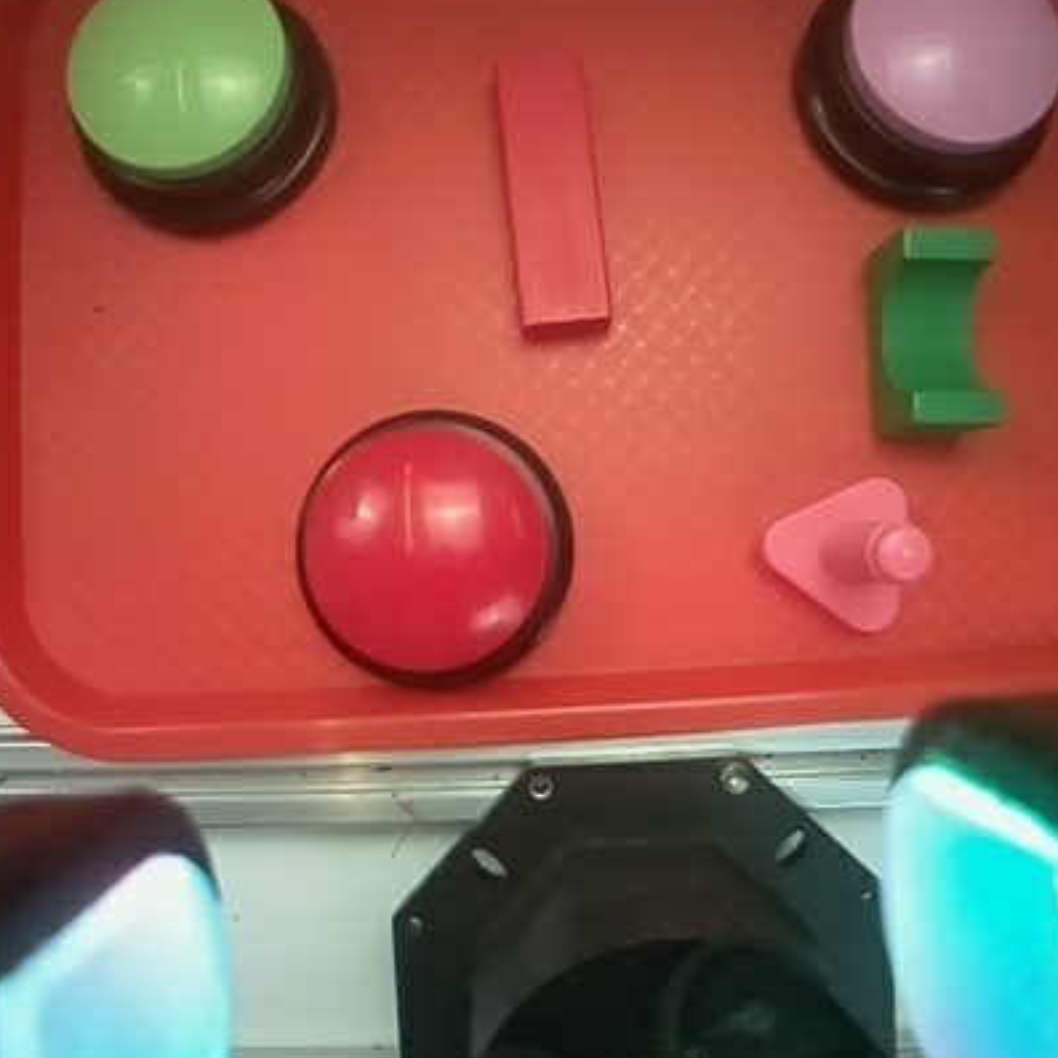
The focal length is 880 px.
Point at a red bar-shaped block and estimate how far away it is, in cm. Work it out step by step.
Position in the image: (542, 91)
Opposite edges: (537, 57), (568, 332)
Apparent span = √((568 − 537)² + (332 − 57)²) = 277 px
Actual span ≈ 9.4 cm
Distance from the camera = focal length × actual span ÷ apparent span = 880 × 9.4 ÷ 277 = 29.9 cm
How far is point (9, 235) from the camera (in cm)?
28.7
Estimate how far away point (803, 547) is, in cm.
28.3
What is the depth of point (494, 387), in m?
0.291
